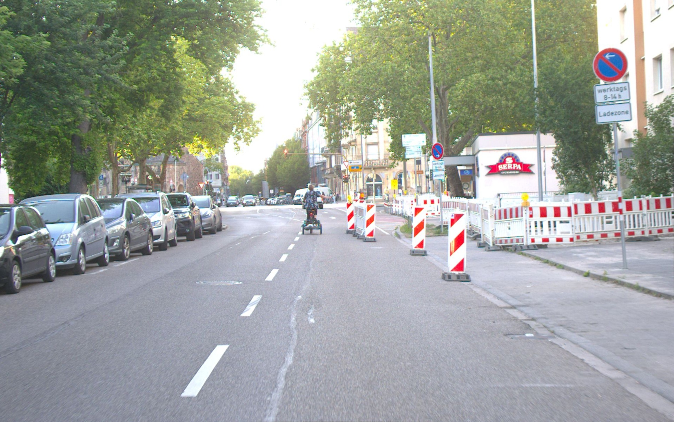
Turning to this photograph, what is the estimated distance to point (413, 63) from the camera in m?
74.8

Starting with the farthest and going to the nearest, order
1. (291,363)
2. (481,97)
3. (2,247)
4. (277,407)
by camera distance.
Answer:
(481,97) → (2,247) → (291,363) → (277,407)

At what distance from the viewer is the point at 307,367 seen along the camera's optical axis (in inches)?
413

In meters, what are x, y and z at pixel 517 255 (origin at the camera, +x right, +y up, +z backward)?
(4.16, -1.09, -27.46)

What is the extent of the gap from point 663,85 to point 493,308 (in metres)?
32.1

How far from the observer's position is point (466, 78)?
7542cm

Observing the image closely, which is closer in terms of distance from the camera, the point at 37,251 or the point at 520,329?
the point at 520,329

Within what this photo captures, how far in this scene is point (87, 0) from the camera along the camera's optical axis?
115 ft

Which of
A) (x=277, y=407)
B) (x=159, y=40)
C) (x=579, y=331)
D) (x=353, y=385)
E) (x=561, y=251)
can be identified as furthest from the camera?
(x=159, y=40)

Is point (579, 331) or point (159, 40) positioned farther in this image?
point (159, 40)

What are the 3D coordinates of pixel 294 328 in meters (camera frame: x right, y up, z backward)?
(-0.45, -1.35, -13.49)

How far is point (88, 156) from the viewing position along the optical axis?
4752cm

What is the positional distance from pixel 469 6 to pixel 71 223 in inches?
2153

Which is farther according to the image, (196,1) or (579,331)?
(196,1)

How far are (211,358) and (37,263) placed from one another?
9774 mm

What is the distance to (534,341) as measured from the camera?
41.1ft

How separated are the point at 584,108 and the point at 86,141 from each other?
19408 millimetres

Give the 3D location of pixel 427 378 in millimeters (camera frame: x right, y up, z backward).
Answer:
(758, -1390, -9816)

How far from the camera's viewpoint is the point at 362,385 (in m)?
9.58

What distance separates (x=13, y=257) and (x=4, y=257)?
0.18m

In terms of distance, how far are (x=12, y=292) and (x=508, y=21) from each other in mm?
57789

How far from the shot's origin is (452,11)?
72.8 m

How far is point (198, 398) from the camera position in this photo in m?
8.88
